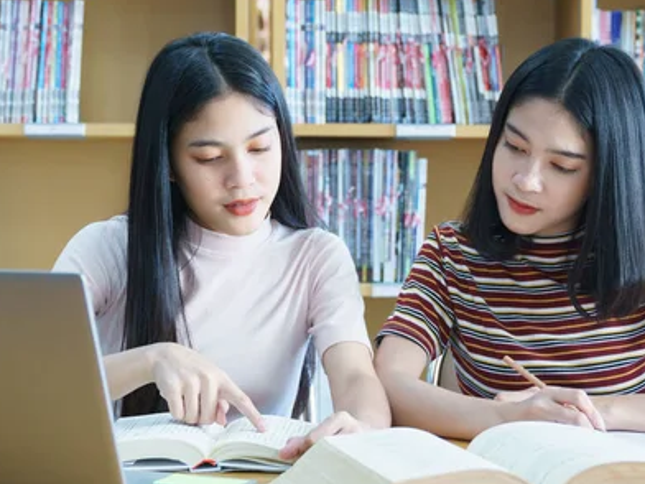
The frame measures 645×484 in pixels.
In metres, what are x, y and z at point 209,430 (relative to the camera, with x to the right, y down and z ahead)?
(-0.11, 0.18, 1.10)

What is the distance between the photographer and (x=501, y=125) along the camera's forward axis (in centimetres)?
154

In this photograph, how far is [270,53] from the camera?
246cm

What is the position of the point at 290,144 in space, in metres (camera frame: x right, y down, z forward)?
(-0.04, -0.13, 1.53)

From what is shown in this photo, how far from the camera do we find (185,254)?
154cm

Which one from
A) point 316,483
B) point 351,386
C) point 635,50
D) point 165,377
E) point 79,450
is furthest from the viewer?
point 635,50

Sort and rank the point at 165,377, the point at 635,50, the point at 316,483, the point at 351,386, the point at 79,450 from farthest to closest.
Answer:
the point at 635,50, the point at 351,386, the point at 165,377, the point at 316,483, the point at 79,450

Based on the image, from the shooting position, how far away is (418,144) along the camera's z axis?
271cm

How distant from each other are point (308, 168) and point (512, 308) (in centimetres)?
103

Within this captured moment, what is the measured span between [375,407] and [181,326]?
34 cm

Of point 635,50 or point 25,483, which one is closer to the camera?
point 25,483

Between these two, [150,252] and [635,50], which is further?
[635,50]

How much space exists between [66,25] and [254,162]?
4.10 ft

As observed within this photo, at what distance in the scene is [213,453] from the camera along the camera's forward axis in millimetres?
1018

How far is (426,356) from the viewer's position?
1505 mm

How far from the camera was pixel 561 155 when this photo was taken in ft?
4.73

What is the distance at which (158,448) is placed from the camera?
101 centimetres

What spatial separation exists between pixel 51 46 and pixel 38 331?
1.96 metres

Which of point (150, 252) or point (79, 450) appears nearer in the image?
point (79, 450)

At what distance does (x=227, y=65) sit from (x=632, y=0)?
1528 mm

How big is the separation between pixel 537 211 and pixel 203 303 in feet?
1.52

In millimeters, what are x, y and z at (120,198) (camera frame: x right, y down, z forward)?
(-490, -106, 2724)

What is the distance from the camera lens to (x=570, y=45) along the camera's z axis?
151 centimetres
